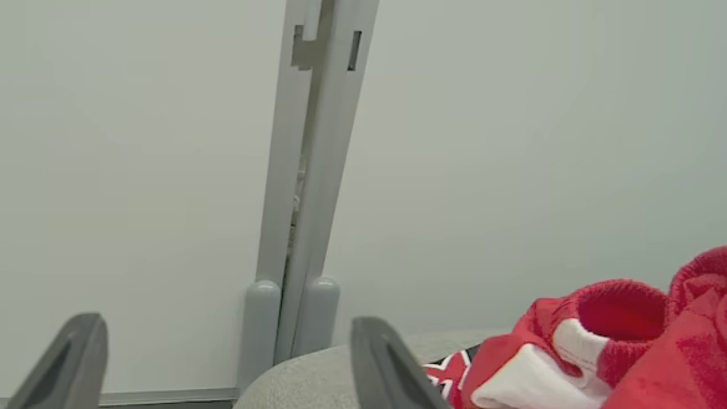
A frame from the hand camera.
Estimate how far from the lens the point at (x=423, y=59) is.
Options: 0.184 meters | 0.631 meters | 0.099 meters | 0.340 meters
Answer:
0.631 meters
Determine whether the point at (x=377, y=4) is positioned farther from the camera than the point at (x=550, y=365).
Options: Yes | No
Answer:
Yes
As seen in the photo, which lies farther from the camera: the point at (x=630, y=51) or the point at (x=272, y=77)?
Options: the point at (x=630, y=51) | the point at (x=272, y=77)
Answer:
the point at (x=630, y=51)
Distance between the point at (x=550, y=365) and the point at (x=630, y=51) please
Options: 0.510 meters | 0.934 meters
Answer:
0.510 meters
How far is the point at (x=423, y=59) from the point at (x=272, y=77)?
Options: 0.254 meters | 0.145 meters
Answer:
0.145 meters
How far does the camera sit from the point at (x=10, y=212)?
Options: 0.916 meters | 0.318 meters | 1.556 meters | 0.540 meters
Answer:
0.540 meters
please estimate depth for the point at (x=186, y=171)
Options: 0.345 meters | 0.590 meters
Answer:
0.590 meters
